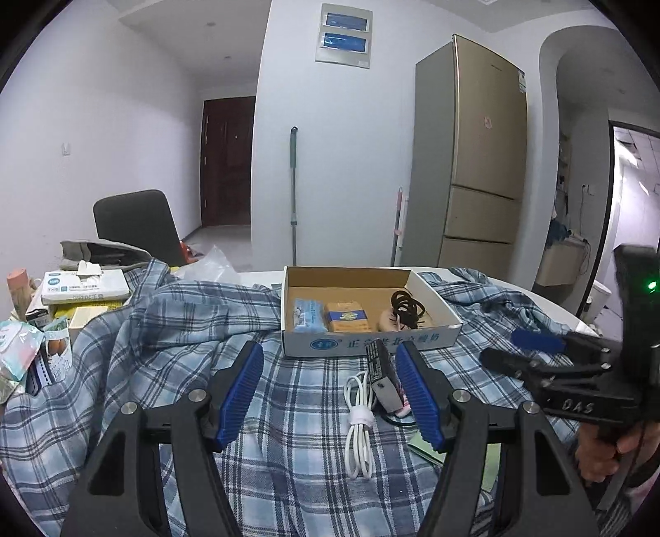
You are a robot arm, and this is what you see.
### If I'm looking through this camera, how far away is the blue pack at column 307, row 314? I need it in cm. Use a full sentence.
The blue pack at column 307, row 314 has a depth from the camera of 32.2 centimeters.

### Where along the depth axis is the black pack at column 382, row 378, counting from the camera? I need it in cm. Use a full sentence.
The distance between the lens and the black pack at column 382, row 378 is 20.3 centimeters.

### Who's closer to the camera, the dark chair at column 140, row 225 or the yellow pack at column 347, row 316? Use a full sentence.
Comparing the dark chair at column 140, row 225 with the yellow pack at column 347, row 316, the nearer to the camera is the yellow pack.

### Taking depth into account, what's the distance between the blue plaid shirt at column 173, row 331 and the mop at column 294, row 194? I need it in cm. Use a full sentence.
The blue plaid shirt at column 173, row 331 and the mop at column 294, row 194 sit about 122.0 centimeters from each other.

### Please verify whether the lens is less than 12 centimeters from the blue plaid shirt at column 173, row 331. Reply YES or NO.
NO

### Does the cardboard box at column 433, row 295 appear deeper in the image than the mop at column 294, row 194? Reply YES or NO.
NO

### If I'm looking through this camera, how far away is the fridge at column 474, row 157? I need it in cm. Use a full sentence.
The fridge at column 474, row 157 appears at a camera distance of 93.8 centimeters.

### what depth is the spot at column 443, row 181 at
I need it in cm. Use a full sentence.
The z-distance from the camera to the spot at column 443, row 181 is 106.7 centimeters.

